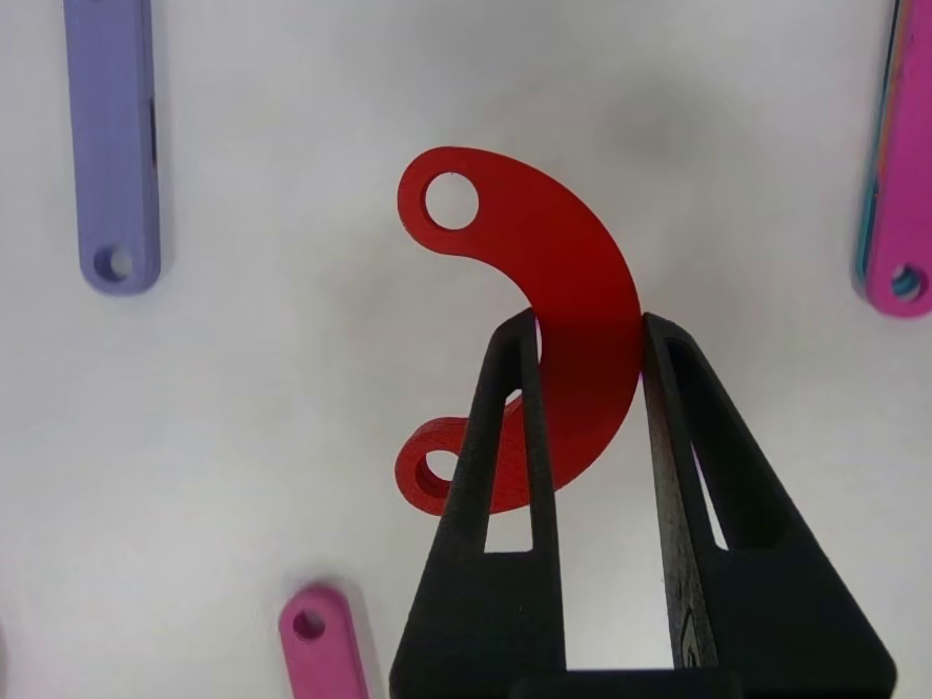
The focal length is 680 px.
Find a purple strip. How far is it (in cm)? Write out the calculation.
Pixel: (114, 150)
Edges: (72, 144), (155, 141)
Apparent size = √((155 − 72)² + (144 − 141)²) = 83 px
True size ≈ 2.1 cm
Distance from the camera = focal length × true size ÷ apparent size = 680 × 2.1 ÷ 83 = 17.2 cm
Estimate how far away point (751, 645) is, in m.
0.068
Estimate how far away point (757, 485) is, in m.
0.089
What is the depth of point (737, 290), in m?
0.183
